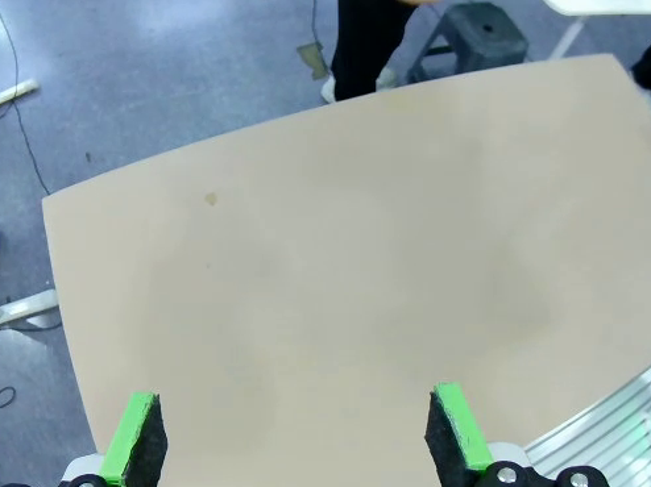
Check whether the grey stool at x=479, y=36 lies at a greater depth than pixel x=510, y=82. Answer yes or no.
Yes.
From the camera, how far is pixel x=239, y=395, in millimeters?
590
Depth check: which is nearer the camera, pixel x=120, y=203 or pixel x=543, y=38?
pixel x=120, y=203
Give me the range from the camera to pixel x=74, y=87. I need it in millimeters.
1769
